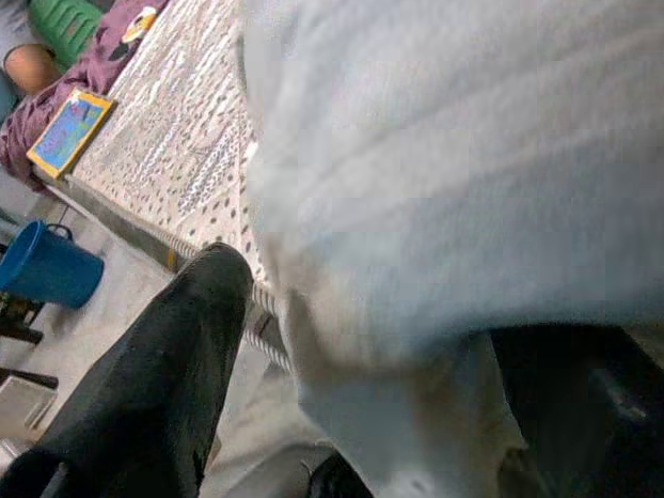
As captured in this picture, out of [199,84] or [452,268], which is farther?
[199,84]

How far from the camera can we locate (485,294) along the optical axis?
6.1cm

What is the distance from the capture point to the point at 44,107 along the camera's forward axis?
98.8 cm

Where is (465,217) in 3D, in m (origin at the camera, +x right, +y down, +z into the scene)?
(0.019, -0.004, 0.060)

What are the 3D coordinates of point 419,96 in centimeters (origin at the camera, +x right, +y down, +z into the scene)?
(1.4, -2.4, 6.7)

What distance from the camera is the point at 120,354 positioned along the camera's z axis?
0.063 m

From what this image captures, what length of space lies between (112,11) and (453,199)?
50.73 inches

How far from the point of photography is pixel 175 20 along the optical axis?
74.1 centimetres

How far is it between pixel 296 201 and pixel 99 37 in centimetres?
123.6

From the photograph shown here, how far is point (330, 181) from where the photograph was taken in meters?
0.086

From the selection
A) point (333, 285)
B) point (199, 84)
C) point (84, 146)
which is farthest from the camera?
point (84, 146)

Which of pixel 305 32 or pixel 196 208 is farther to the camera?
pixel 196 208

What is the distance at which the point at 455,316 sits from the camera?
6.5 centimetres

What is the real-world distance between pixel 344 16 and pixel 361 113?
0.069 feet

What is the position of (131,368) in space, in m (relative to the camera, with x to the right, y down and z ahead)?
(-0.028, 0.017, 0.061)

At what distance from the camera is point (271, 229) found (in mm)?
108

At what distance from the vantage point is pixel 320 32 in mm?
89

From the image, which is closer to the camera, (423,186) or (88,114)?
(423,186)

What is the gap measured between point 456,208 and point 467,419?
0.060 m

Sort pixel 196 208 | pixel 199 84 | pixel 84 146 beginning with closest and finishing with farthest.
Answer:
pixel 196 208, pixel 199 84, pixel 84 146

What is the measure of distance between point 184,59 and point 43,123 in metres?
0.627

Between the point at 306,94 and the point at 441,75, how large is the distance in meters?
0.038

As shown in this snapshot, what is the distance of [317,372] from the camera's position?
0.097 m
